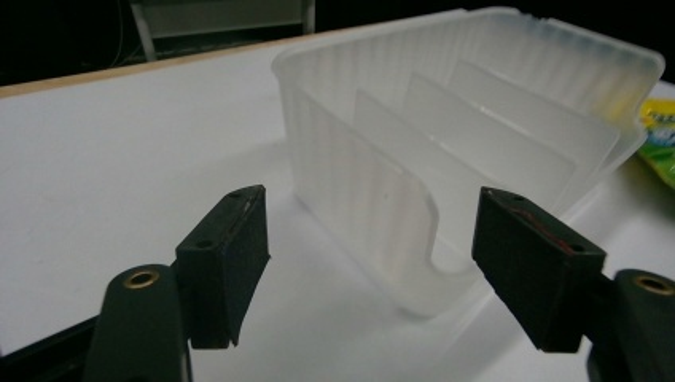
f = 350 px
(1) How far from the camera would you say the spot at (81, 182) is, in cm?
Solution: From the viewpoint of this photo, the spot at (81, 182) is 23.2 centimetres away.
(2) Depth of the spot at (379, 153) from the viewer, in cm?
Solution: The spot at (379, 153) appears at a camera distance of 13.3 centimetres.
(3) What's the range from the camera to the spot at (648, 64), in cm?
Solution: By my estimate, the spot at (648, 64) is 23.5 centimetres from the camera.
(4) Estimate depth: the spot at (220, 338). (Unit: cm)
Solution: The spot at (220, 338) sits 7.1 centimetres from the camera.
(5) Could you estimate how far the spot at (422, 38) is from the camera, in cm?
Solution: Along the camera's viewing axis, the spot at (422, 38) is 24.9 centimetres out.
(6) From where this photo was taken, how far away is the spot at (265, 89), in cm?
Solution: By my estimate, the spot at (265, 89) is 34.1 centimetres from the camera.
